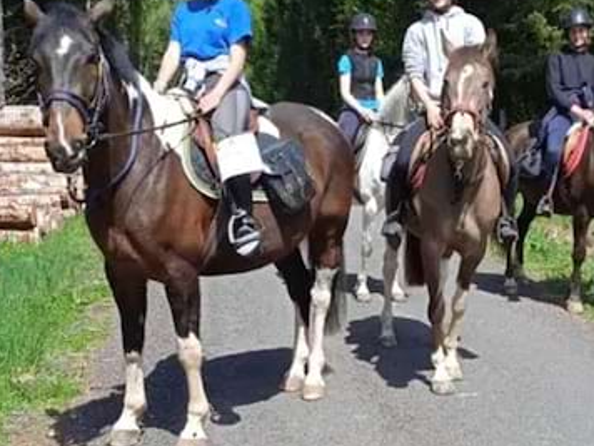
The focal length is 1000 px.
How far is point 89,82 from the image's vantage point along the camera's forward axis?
5353 mm

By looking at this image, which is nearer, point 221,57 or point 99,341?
point 221,57

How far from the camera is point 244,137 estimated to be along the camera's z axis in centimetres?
625

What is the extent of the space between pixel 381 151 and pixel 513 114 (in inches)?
648

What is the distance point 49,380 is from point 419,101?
341 centimetres

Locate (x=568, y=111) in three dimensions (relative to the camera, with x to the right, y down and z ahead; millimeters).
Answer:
(2854, -1174, 10310)

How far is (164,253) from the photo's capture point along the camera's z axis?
5.91 meters

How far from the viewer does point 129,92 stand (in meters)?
5.90

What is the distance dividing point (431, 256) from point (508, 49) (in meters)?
19.0

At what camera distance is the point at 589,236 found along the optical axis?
13437 mm

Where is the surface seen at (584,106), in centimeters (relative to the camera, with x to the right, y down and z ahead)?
(305, -124, 1038)

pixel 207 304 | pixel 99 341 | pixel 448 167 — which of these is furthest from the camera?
pixel 207 304

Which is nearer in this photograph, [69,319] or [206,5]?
[206,5]

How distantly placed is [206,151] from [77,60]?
3.69 feet

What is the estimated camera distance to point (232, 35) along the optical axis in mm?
6416

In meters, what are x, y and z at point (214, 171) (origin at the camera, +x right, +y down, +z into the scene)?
(-0.50, -0.32, 6.12)

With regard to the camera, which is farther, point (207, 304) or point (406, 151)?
point (207, 304)

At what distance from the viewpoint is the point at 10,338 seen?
25.5ft

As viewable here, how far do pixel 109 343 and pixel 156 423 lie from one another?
2.22 meters

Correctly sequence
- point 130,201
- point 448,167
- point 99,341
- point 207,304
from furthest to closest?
point 207,304 → point 99,341 → point 448,167 → point 130,201

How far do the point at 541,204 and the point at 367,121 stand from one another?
2.06 metres

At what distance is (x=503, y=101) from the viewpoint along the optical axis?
25824 millimetres

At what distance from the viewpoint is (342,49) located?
47.7 meters
